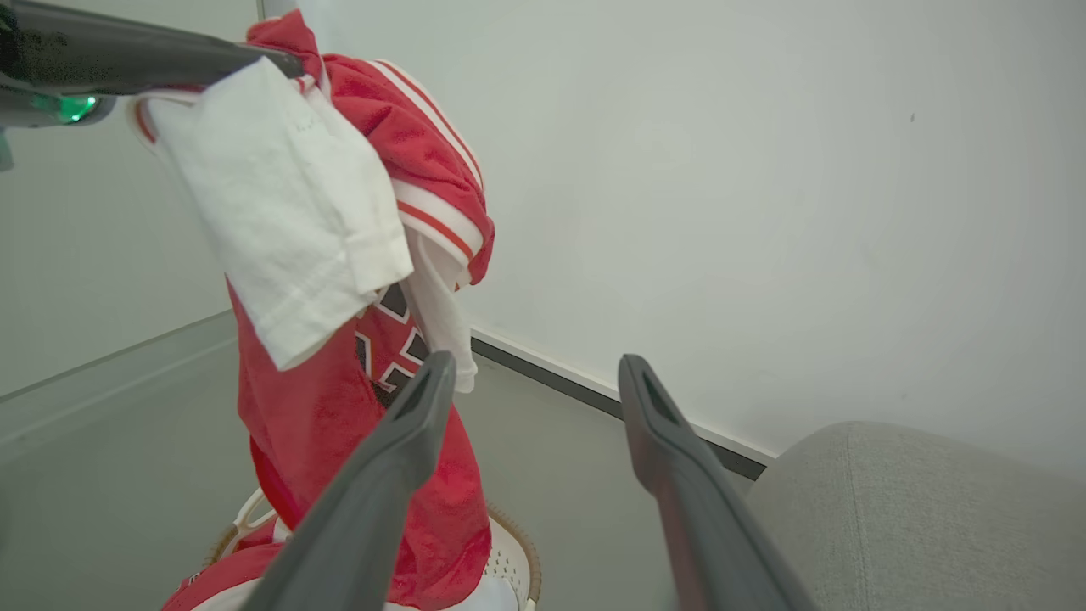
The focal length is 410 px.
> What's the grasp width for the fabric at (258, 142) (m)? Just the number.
0.058
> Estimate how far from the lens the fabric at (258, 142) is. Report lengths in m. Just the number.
0.131
